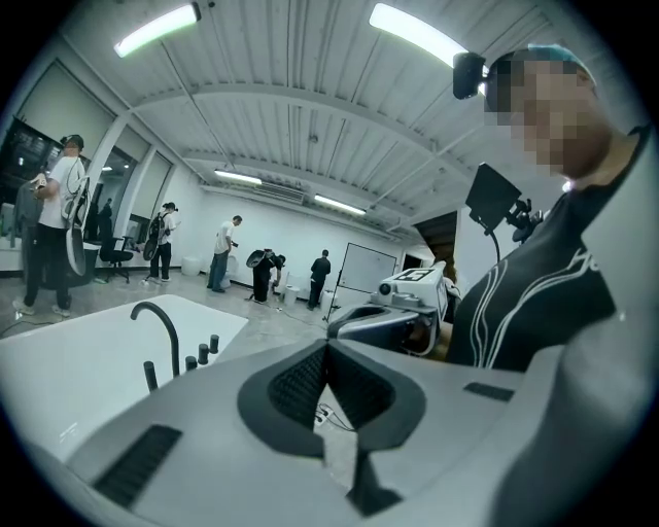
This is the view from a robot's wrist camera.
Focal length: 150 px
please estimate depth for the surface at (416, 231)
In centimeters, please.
Somewhere near 360.5 cm.

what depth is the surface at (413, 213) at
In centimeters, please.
Around 297.6 cm.

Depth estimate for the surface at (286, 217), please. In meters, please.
Roughly 3.855 m from the viewpoint.

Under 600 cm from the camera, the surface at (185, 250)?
yes

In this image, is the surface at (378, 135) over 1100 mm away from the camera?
yes

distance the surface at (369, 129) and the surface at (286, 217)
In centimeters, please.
approx 289.0 cm

